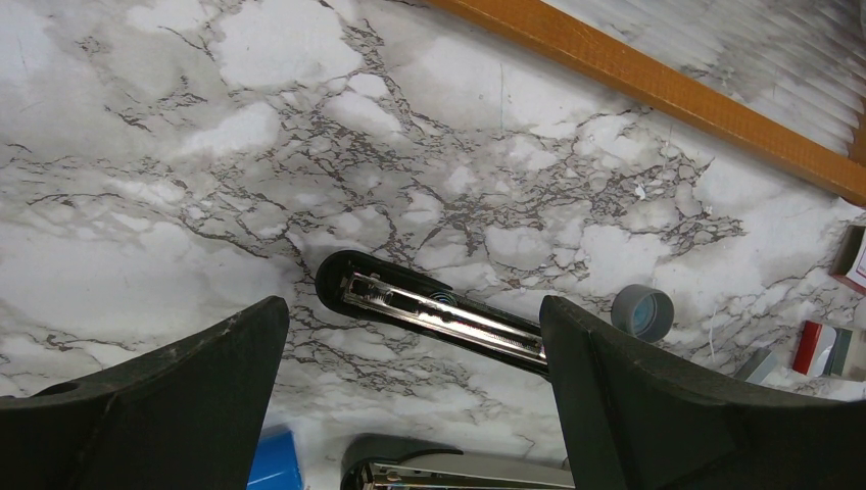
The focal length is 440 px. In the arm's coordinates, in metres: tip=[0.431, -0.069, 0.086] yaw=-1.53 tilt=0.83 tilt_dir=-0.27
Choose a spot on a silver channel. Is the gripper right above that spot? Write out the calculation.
Silver channel: pixel (524, 349)
Where the gripper would land: (386, 284)
Offset right in the image ≈ 0.068 m
Offset up in the image ≈ -0.037 m
Image right, in the arm's axes = (cos(yaw), sin(yaw)) = (cos(-1.53), sin(-1.53)) = (0.041, -0.999)
Image up, in the arm's axes = (-sin(yaw), cos(yaw)) = (0.999, 0.041)
Move = offset right * image right + offset up * image up = 0.068 * (0.041, -0.999) + (-0.037) * (0.999, 0.041) = (-0.034, -0.069) m
New position = tip + move = (0.431, -0.069) + (-0.034, -0.069) = (0.397, -0.138) m
Length of the move = sqrt((-0.034)^2 + (-0.069)^2) = 0.077 m
Lined up (within 0.02 m)? 0.077 >= 0.02, so no
